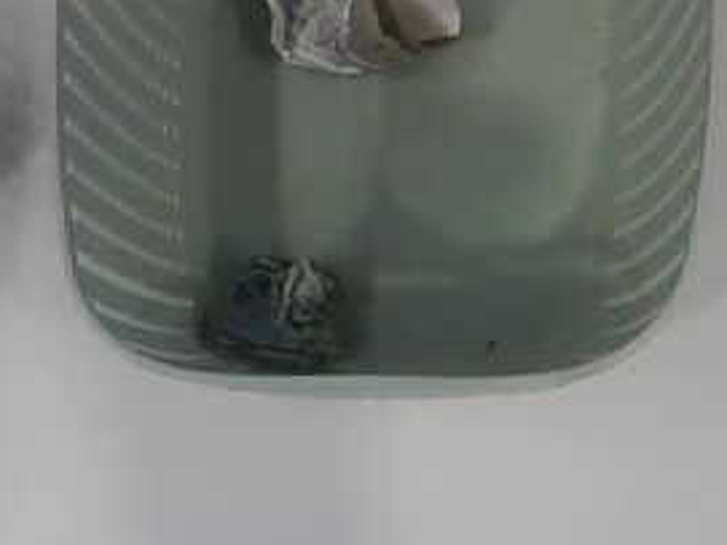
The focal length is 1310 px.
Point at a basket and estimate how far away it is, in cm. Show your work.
Location: (103, 92)
Edges: (57, 107), (706, 107)
Size in the image = 706 - 57 = 649 px
Physical size ≈ 15.7 cm
Depth = focal length × physical size / size in the image = 1310 × 15.7 / 649 = 31.7 cm
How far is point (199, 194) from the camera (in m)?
0.401
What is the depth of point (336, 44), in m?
0.391
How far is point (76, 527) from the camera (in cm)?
39.6
